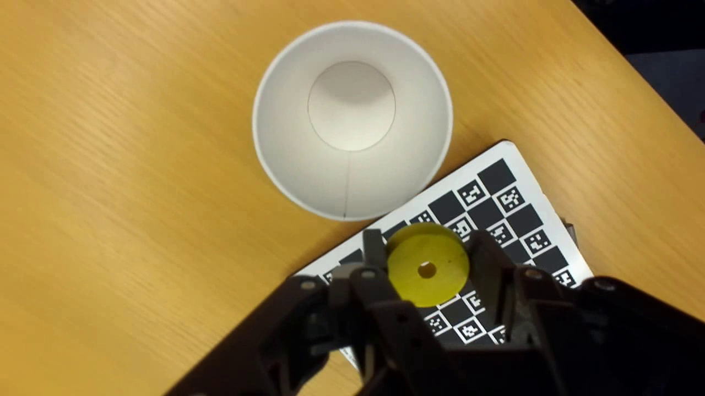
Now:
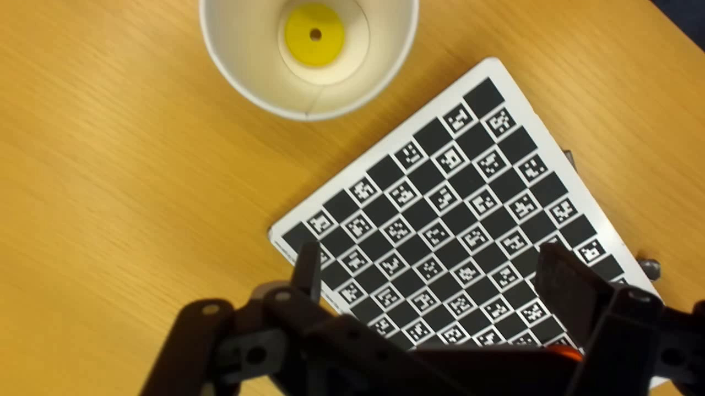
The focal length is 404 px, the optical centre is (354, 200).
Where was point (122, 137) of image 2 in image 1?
[154, 188]
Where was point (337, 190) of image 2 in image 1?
[353, 249]
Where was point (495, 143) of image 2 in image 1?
[504, 217]
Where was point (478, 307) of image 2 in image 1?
hidden
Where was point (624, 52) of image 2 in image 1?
[628, 138]
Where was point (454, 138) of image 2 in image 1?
[466, 210]
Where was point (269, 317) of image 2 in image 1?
on the gripper
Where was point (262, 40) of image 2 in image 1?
[296, 120]
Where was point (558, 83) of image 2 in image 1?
[566, 163]
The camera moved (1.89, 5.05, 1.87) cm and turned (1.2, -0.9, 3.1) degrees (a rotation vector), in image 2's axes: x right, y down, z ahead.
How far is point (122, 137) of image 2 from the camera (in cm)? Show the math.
In image 1: (154, 188)
Lens distortion: small
Without the rotation = (154, 188) rotated by (-1.2, 0.9, -3.1) degrees = (162, 207)
Shift in y = 207 - 137 = 70 px
Pixels from centre = 207 - 200 = 7 px
Depth = (focal length × move down - pixels from centre × move ahead) / shift = (404 × 5.05 - 7 × 1.87) / 70 = (2040.2 - 13.09) / 70 = 2027.11 / 70 = 29.0 cm
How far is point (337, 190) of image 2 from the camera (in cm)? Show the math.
In image 1: (353, 249)
Lens distortion: small
Without the rotation = (353, 249) rotated by (-1.2, 0.9, -3.1) degrees = (362, 257)
Shift in y = 257 - 190 = 67 px
Pixels from centre = 257 - 200 = 57 px
Depth = (focal length × move down - pixels from centre × move ahead) / shift = (404 × 5.05 - 57 × 1.87) / 67 = (2040.2 - 106.59) / 67 = 1933.61 / 67 = 28.9 cm
